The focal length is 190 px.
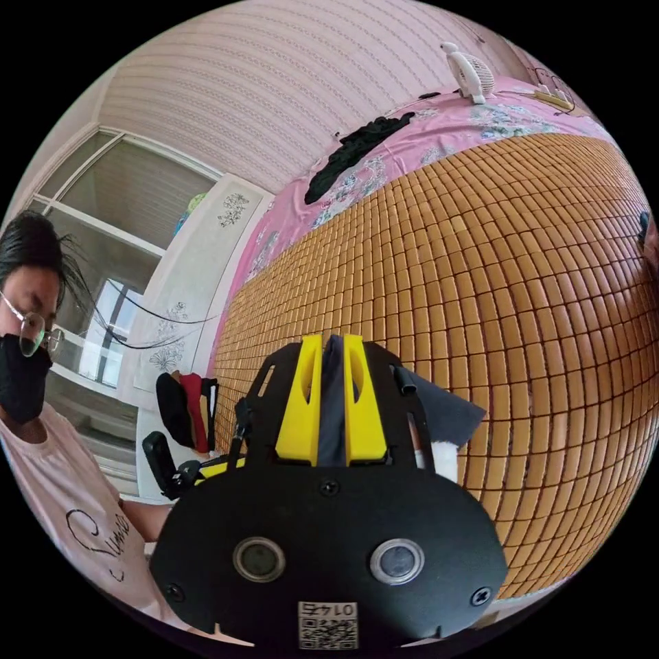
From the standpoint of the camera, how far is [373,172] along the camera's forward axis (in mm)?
528

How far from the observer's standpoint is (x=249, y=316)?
0.83 meters

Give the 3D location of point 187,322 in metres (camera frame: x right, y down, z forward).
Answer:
(-0.935, -0.088, 1.059)

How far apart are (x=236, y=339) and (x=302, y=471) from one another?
916 mm

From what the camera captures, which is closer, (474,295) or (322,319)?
(474,295)

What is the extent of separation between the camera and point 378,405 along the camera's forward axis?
0.07 m

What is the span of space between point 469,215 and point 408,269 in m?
0.16

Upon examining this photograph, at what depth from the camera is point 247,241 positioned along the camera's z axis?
54.61 inches

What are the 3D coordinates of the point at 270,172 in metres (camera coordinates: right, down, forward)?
(-0.549, -1.528, 1.369)

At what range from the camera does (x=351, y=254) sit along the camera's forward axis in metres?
0.45

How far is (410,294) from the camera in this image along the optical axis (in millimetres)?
305

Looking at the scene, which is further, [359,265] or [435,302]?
[359,265]

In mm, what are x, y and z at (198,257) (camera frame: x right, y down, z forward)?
(-952, -564, 1136)

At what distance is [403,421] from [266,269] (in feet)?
3.11

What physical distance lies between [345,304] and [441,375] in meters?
0.24

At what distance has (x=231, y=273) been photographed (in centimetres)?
128.4

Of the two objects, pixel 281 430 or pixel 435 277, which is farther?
pixel 435 277

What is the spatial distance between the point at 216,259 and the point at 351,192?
1123 mm

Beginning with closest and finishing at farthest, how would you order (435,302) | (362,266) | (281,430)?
1. (281,430)
2. (435,302)
3. (362,266)

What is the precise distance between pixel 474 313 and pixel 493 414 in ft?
0.44

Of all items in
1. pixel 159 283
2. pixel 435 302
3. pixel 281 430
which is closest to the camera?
pixel 281 430

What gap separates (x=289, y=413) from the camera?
0.07 m

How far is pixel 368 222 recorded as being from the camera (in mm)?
444
